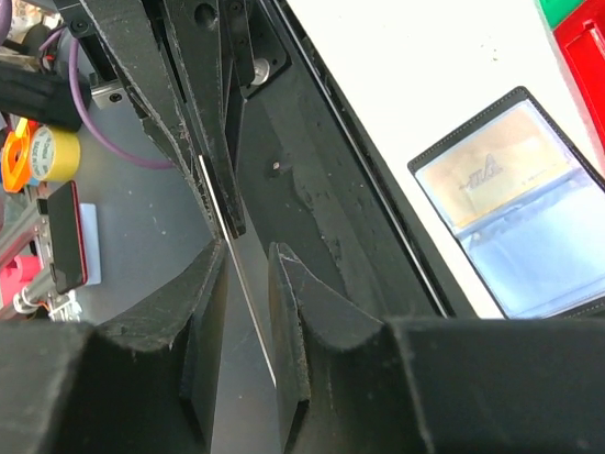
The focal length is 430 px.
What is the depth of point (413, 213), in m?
0.368
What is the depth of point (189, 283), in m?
0.101
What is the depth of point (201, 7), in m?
0.151
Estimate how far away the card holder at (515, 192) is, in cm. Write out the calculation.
Actual size ≈ 15.6 cm
Opposite edges: (470, 120), (595, 309)
Size in pixels = √((595 - 470)² + (309 - 120)²) = 227 px
Depth = focal length · actual size / size in pixels = 430 · 15.6 / 227 = 29.6 cm
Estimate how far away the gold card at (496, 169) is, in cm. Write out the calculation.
Actual size ≈ 5.8 cm
Opposite edges: (473, 134), (515, 198)
Size in pixels = √((515 - 473)² + (198 - 134)²) = 77 px
Depth = focal length · actual size / size in pixels = 430 · 5.8 / 77 = 32.4 cm
